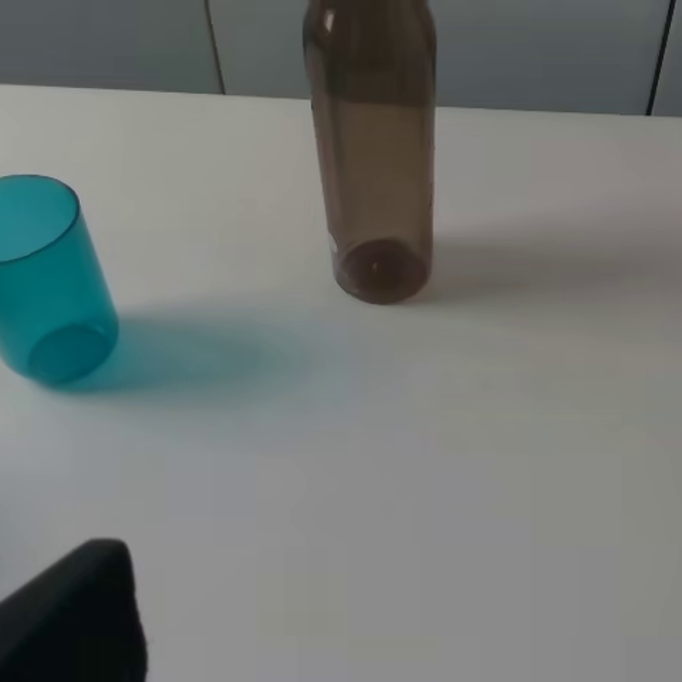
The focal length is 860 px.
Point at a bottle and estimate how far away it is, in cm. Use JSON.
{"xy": [368, 49], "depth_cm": 39.6}
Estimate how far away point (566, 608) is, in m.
0.392
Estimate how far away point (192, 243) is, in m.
0.547
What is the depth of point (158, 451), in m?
0.442
